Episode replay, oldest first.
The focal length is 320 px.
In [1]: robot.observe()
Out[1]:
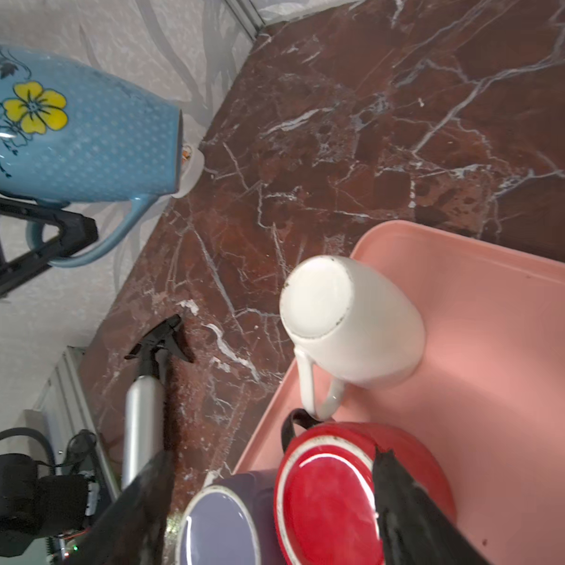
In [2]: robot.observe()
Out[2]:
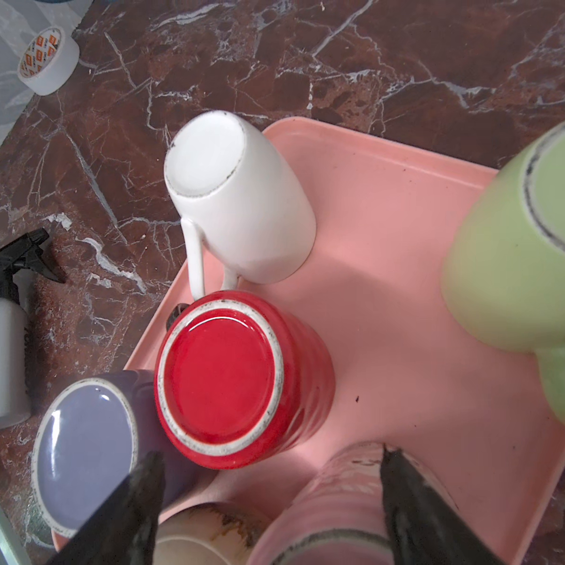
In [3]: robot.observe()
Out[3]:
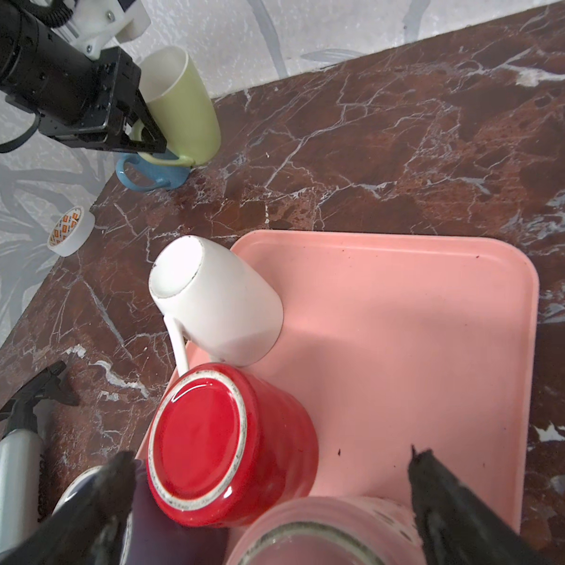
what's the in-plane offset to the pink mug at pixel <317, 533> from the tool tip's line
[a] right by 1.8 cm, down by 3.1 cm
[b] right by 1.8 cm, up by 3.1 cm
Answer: [a] right by 1.8 cm, down by 3.1 cm
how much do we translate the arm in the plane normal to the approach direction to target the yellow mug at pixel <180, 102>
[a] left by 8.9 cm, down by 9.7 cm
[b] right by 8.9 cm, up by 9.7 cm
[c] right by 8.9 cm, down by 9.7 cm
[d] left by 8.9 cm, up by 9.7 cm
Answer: [d] left by 8.9 cm, up by 9.7 cm
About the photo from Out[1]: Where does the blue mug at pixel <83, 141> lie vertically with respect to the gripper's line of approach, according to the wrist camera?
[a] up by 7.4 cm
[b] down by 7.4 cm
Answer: [a] up by 7.4 cm
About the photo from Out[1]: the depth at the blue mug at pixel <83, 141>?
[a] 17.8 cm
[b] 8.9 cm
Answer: [a] 17.8 cm
